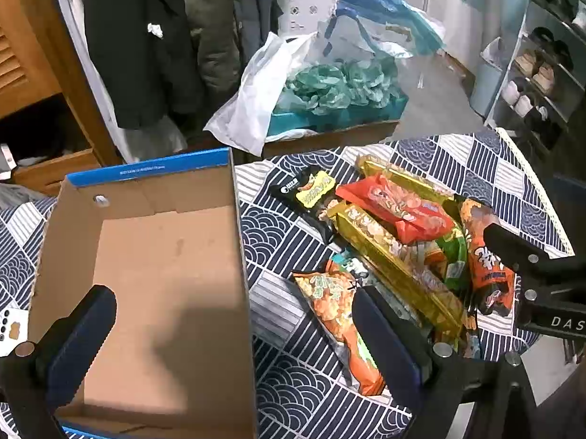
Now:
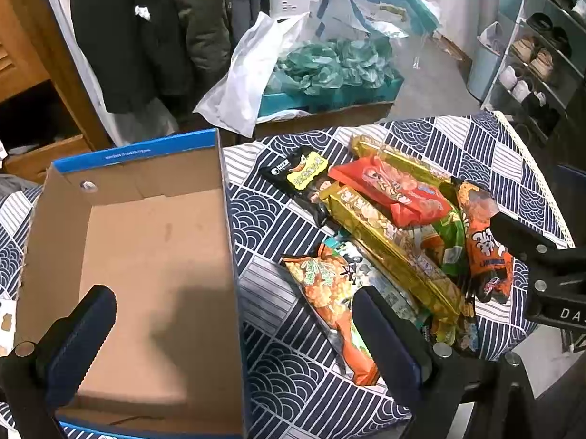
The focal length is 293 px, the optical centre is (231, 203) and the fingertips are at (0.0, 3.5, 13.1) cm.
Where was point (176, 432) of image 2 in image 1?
out of view
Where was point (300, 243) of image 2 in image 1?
[309, 259]
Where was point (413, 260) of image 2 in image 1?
[416, 275]
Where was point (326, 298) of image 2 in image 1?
[334, 312]
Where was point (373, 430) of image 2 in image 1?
out of view
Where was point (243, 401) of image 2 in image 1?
[254, 410]
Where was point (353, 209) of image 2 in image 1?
[360, 227]
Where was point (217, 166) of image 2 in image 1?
[230, 184]
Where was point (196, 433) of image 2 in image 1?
out of view
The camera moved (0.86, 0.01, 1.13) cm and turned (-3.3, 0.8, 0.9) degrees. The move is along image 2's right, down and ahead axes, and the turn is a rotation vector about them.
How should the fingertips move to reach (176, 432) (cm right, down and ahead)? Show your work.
Match in image 1: out of view, so can't triangulate
Depth ~ 18.2 cm
Right of the camera ~ -4.6 cm
Down from the camera ~ 18.8 cm
Offset = (right, down, depth) - fingertips = (-4.6, 18.8, 18.2) - (0.0, 3.5, 13.1) = (-4.6, 15.3, 5.1) cm
Is that point where the fingertips would close? no
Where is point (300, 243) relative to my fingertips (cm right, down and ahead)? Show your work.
Match in image 1: (309, 259)
Lens distortion: small
With the camera's turn undone = (309, 259) rotated by (3.3, -0.8, -0.9) degrees = (305, 240)
Shift in x = 305 - 300 = 5 px, too small to triangulate
Depth ~ 33.9 cm
Right of the camera ~ 8.2 cm
Down from the camera ~ 4.7 cm
Offset = (right, down, depth) - fingertips = (8.2, 4.7, 33.9) - (0.0, 3.5, 13.1) = (8.2, 1.2, 20.8) cm
Is that point where the fingertips would close? no
